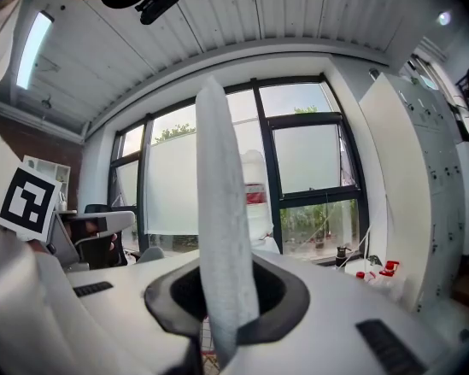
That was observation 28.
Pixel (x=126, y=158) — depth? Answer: Roughly 1.67 metres.
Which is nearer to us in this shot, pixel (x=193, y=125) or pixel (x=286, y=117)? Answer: Pixel (x=286, y=117).
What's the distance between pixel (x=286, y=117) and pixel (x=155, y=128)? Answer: Roughly 1.82 metres.
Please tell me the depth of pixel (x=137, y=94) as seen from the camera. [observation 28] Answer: Roughly 1.30 metres.
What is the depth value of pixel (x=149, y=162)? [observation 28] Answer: Roughly 1.60 metres.
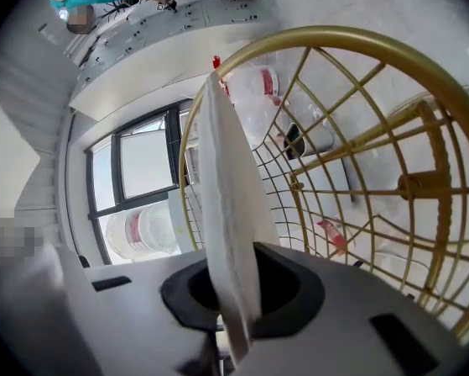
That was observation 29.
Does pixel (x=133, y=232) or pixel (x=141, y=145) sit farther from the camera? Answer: Pixel (x=141, y=145).
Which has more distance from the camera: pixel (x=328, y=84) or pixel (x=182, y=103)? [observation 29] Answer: Pixel (x=182, y=103).
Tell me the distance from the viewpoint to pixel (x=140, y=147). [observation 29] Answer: Roughly 1.27 metres.
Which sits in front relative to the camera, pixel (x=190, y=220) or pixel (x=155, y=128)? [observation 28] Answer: Pixel (x=190, y=220).
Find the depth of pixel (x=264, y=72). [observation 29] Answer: Roughly 0.57 metres.
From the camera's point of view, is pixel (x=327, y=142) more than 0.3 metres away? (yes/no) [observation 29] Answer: Yes.
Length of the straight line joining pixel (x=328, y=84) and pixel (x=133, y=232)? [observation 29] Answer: Roughly 1.18 metres.
